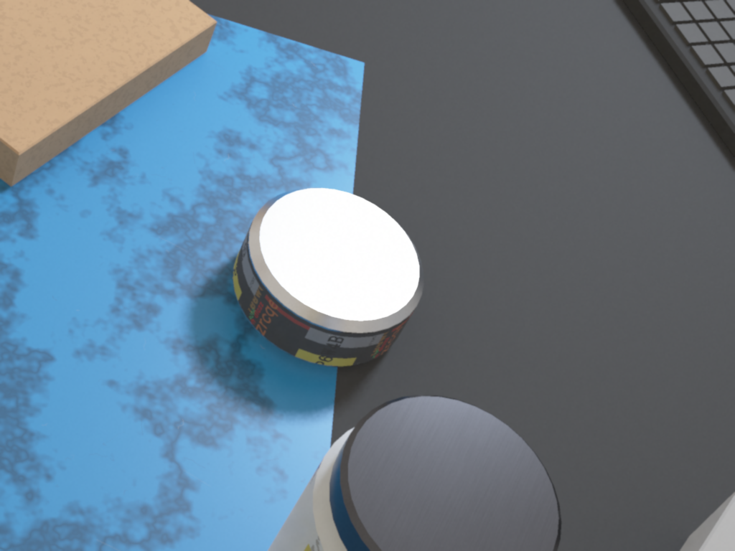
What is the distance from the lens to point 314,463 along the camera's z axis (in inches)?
25.13

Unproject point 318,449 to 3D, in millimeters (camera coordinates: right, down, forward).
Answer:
(-22, 76, 643)

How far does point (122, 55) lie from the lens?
2.367 ft

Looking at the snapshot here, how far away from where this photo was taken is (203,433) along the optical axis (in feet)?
2.061

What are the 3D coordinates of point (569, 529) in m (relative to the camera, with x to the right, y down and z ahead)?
(0.091, 0.115, 0.664)

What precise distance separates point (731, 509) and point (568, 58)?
34.1 cm

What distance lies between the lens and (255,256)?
657mm

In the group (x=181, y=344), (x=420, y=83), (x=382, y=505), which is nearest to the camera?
(x=382, y=505)

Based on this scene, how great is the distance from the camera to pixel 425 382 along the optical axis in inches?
27.12

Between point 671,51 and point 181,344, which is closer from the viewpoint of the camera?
point 181,344

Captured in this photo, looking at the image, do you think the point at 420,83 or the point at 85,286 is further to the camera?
the point at 420,83

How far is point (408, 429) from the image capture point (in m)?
0.492

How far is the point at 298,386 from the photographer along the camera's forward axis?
0.661m

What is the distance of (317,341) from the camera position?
655 millimetres

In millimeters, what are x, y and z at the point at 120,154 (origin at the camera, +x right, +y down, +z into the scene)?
(-120, -59, 712)

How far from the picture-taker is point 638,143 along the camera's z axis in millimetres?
858

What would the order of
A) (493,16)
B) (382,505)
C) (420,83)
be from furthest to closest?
(493,16) → (420,83) → (382,505)

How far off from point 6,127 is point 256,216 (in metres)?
0.120

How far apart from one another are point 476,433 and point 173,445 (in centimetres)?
16.9

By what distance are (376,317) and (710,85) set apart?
0.343m

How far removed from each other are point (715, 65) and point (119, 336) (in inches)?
17.55

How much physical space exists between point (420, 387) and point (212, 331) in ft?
0.332

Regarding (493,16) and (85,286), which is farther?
(493,16)
